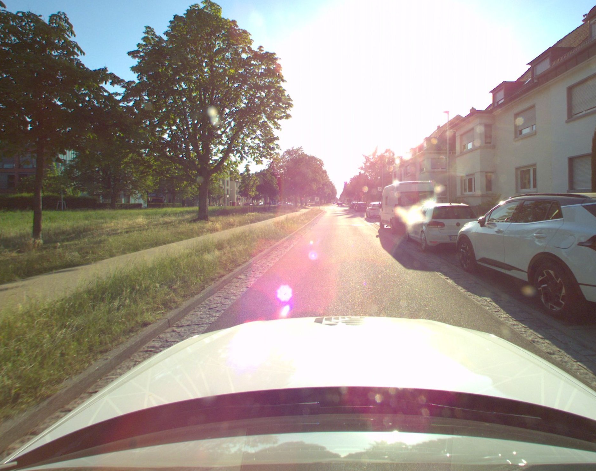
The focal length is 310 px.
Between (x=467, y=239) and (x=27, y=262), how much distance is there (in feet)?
29.4

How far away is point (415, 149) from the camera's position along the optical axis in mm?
42901

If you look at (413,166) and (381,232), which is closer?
(381,232)

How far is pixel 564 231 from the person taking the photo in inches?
141

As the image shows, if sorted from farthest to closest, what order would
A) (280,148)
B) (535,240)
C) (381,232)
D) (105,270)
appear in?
(280,148) → (381,232) → (105,270) → (535,240)

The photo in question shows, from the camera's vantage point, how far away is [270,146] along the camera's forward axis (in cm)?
1806

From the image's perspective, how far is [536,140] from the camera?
14.0 meters

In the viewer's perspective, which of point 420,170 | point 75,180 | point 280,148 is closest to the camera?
point 280,148

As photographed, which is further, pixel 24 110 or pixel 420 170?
pixel 420 170

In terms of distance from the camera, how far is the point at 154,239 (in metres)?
11.3

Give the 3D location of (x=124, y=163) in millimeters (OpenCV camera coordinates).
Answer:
(-9492, -4047, 18164)

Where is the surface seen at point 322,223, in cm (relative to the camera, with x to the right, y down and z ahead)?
(186, -88, 2239)

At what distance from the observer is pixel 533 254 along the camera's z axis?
4.03 m

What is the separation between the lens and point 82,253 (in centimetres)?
838

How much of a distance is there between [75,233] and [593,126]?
21078 millimetres

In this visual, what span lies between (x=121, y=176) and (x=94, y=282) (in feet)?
148

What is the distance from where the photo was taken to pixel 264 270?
6.99 metres

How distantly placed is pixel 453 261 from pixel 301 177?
159 feet

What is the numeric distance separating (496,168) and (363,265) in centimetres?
1651

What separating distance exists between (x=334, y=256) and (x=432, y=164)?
2999 cm

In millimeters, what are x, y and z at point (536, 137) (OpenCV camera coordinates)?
(12172, -4877, 13968)

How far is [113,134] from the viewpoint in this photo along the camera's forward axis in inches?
361
